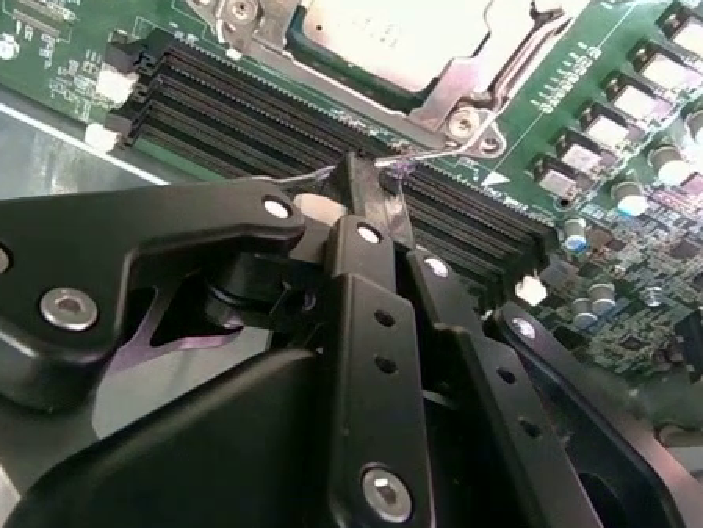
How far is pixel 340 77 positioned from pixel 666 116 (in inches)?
3.57

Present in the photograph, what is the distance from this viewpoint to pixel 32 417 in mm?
67

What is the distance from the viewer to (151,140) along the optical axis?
199 mm

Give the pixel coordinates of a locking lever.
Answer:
(526,54)

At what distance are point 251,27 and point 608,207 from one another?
12.2 centimetres

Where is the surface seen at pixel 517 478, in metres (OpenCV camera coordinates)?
(0.020, 0.026, 0.078)

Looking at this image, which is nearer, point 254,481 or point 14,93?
point 254,481

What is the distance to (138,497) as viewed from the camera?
0.195ft

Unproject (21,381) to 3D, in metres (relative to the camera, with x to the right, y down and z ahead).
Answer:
(-0.036, 0.013, 0.066)

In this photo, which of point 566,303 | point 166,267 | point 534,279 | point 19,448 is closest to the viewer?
point 19,448

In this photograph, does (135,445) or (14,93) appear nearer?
(135,445)

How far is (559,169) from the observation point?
0.18m

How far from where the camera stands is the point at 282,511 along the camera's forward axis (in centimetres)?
6.6

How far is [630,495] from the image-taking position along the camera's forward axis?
0.326 ft

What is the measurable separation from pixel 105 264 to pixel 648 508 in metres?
0.09

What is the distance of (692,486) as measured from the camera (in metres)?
0.10

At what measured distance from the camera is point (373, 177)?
6.04 inches
